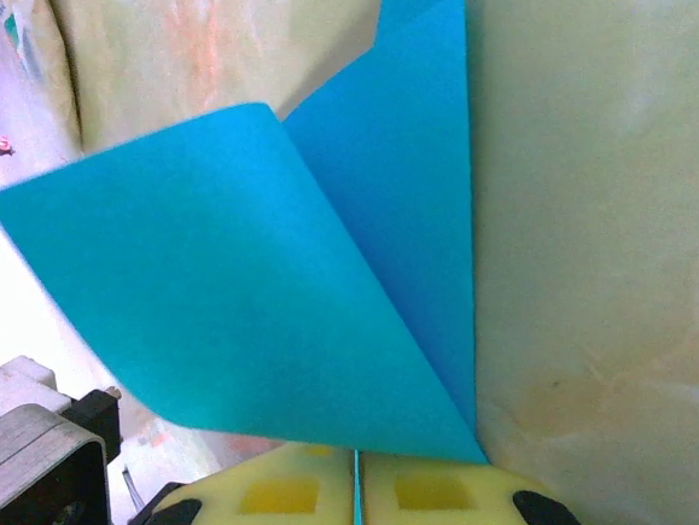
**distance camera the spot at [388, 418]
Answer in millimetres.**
66 millimetres

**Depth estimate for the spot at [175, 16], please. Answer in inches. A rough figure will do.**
4 inches

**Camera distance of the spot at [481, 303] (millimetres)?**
64 millimetres

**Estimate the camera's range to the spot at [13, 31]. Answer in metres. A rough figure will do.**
0.17 metres

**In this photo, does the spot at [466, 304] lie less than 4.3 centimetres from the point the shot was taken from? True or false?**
false

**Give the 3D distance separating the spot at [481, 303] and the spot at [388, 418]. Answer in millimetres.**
21 millimetres

